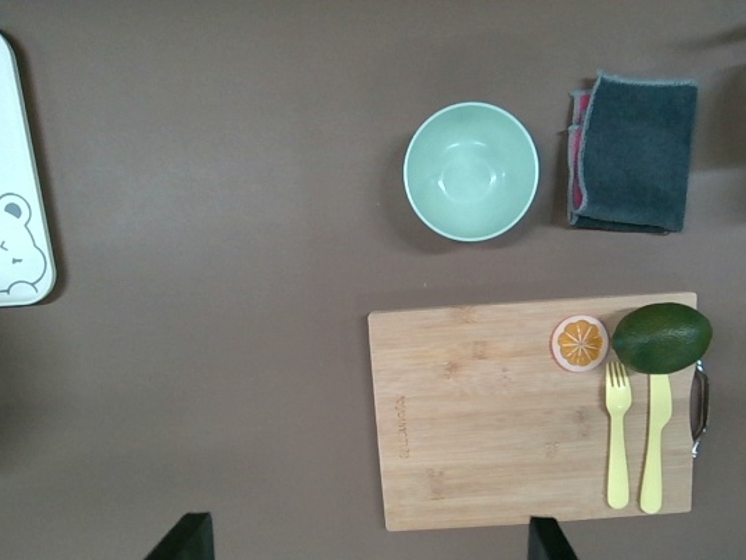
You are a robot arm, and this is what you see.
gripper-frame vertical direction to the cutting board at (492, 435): down
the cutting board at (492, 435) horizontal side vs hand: right
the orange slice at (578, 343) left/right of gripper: right
